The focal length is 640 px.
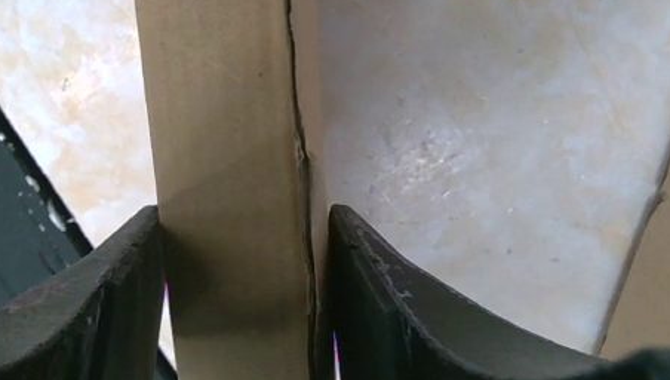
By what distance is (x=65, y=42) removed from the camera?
0.818 feet

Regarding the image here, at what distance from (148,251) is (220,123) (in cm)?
2.7

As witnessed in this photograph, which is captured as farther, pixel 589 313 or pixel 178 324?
pixel 589 313

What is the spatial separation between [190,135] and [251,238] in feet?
0.07

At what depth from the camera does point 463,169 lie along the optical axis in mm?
264

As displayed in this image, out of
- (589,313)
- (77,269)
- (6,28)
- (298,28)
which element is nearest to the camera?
(77,269)

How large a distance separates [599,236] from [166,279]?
0.20 m

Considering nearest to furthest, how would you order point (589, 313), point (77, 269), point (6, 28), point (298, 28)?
point (77, 269)
point (298, 28)
point (6, 28)
point (589, 313)

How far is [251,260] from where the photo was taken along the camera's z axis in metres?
0.12

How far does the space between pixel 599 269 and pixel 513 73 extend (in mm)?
89

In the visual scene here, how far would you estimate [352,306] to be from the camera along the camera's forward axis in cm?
11.6

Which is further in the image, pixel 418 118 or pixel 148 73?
pixel 418 118

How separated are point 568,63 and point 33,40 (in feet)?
0.70

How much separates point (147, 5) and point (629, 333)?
24.6 cm

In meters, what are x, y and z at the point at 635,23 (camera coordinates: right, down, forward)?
(0.110, -0.062, 0.245)

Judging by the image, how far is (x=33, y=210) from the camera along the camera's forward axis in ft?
0.89

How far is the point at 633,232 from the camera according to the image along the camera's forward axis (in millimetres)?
271

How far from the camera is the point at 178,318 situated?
13.0 cm

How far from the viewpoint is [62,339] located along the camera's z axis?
0.07 meters

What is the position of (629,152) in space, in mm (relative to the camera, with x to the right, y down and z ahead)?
(113, -15, 261)

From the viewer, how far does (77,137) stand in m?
0.26

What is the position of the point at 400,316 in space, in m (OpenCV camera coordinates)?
(0.008, 0.016, 0.088)
